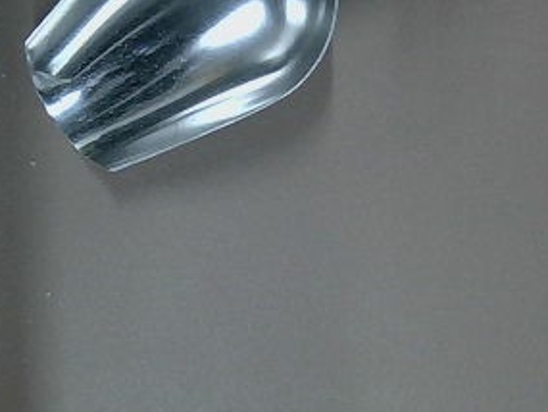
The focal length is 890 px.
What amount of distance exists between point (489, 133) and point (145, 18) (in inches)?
6.70

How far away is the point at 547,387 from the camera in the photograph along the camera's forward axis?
0.443 meters

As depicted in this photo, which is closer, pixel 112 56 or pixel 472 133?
pixel 112 56

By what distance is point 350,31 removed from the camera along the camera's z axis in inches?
16.57

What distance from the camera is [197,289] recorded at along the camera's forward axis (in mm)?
429

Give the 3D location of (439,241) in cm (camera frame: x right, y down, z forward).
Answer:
(8.0, 1.7, 43.3)

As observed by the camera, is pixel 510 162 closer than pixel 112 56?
No

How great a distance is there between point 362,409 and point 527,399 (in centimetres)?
8.3

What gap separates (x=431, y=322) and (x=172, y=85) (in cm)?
17.0

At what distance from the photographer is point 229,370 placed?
1.424 feet

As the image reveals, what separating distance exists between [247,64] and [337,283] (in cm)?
11.6

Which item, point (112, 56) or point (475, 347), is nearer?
point (112, 56)

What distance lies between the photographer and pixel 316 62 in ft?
1.251

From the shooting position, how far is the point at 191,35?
39.0 cm

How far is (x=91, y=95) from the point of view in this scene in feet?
1.315

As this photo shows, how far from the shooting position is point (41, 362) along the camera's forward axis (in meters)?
0.428

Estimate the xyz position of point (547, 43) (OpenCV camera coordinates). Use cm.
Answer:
(12.8, -7.6, 42.6)

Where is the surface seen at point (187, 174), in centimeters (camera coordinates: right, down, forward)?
(-4.1, -1.5, 42.3)

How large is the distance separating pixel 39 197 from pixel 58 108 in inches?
1.76

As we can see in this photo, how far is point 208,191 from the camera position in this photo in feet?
1.394
